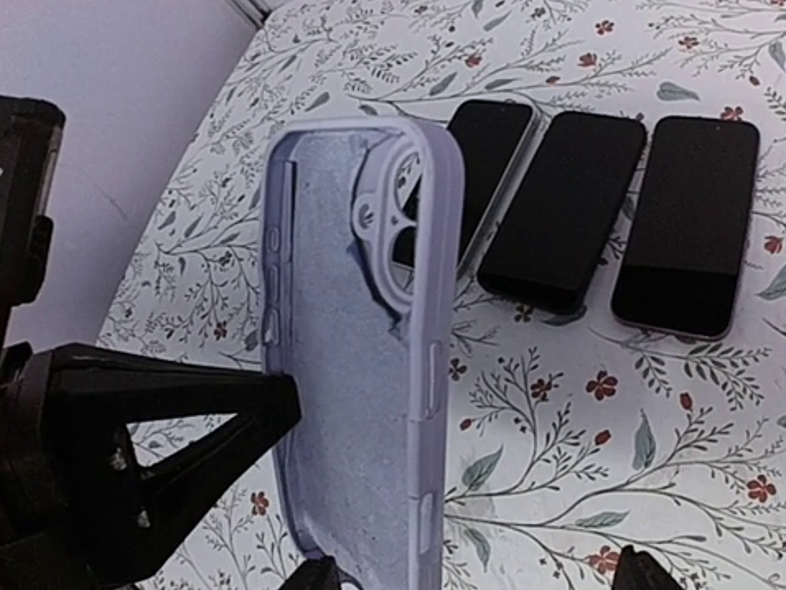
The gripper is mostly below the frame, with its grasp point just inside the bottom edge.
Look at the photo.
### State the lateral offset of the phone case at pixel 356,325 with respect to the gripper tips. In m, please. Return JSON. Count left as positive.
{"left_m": 0.030}

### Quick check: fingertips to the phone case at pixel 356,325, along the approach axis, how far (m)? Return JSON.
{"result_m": 0.067}

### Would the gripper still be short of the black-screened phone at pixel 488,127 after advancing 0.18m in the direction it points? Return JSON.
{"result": true}

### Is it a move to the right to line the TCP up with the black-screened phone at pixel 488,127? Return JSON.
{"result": true}

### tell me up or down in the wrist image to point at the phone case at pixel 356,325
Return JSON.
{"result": "up"}

